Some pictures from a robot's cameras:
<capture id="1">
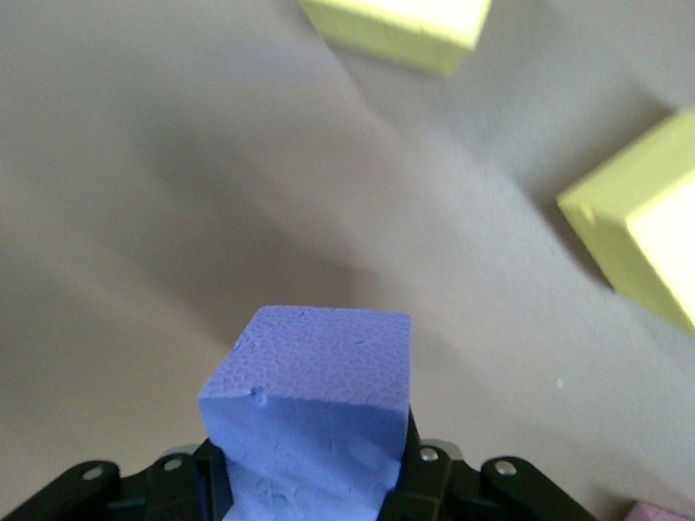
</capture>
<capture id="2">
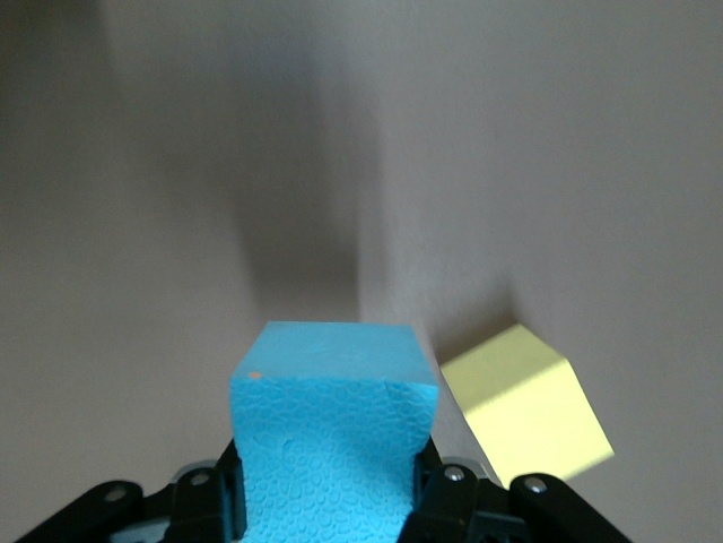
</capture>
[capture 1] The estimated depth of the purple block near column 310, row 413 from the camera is 106 millimeters.
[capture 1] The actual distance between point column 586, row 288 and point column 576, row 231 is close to 30 millimeters.
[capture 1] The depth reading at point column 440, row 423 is 229 millimeters.
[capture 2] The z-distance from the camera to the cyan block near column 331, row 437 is 118 millimeters.
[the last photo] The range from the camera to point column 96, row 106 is 246 millimeters.
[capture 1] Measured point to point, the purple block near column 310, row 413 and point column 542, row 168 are 153 millimeters apart.
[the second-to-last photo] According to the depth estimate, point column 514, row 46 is 180 millimeters from the camera.
